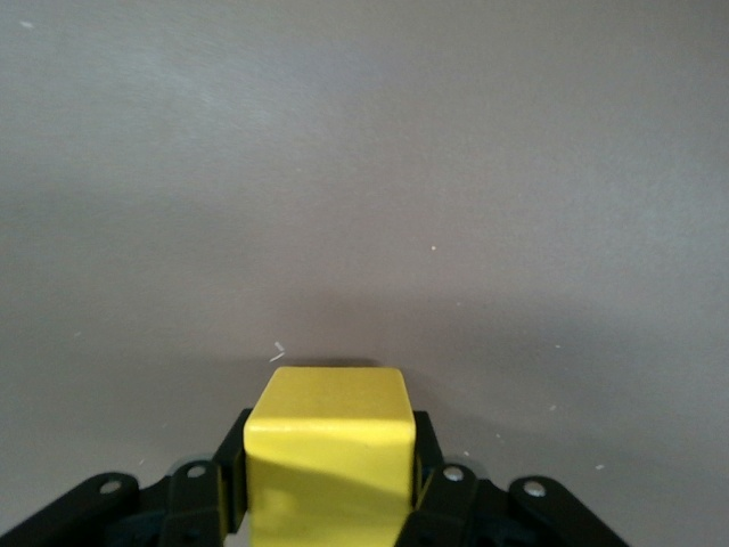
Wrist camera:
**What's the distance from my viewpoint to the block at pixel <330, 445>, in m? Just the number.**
0.132

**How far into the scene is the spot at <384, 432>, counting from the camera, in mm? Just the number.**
133

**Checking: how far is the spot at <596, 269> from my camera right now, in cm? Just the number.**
17.9

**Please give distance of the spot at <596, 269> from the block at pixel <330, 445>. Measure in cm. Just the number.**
12.6

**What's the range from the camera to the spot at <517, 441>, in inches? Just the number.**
7.4

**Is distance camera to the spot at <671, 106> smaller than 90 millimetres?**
Nope

